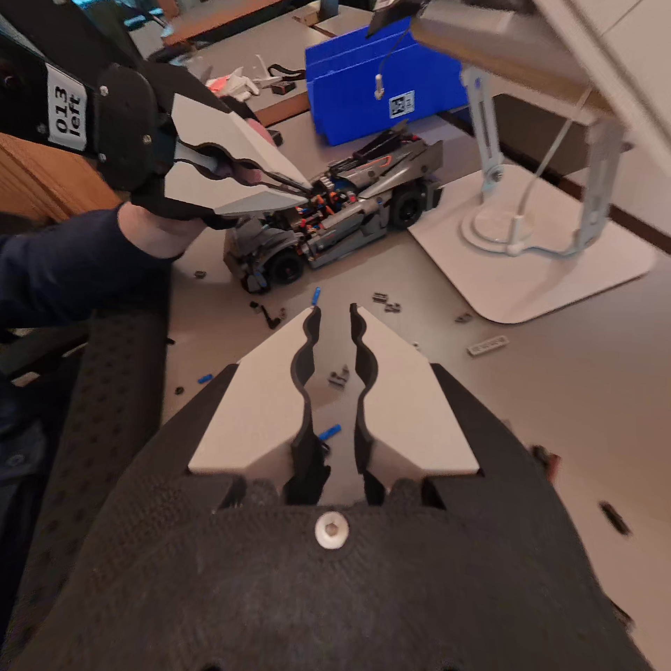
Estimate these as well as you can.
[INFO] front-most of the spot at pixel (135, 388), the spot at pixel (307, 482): the spot at pixel (307, 482)
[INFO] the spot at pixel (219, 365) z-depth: 12.0 in
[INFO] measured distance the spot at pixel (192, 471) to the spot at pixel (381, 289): 10.8 in
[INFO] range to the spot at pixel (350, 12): 38.7 in
